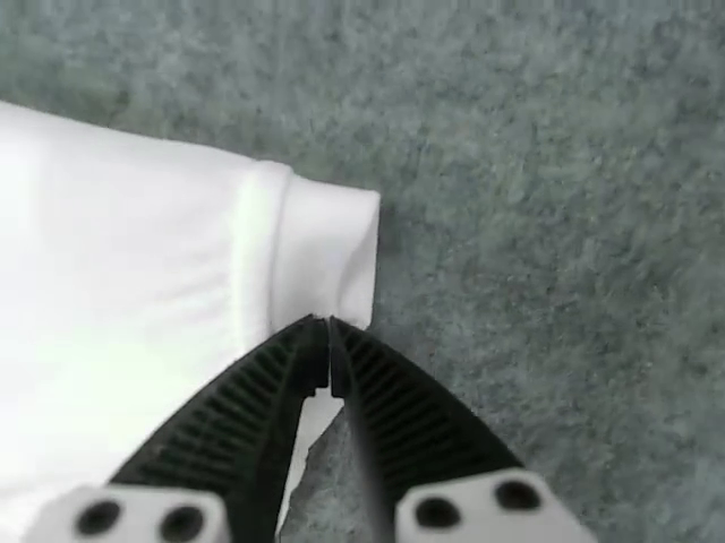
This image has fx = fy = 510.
what depth is the spot at (43, 497) at
I need it in centimeters. Leave out the unit.
13.2
What's the z-distance of the spot at (593, 527) from the camera? I need it in centimeters. Leave out the unit.
15.0
Please report the distance between the lens and the spot at (680, 513). I need it in centimeters. Leave out the unit.
14.9
The spot at (531, 195) is less than 5 cm from camera, true?
No
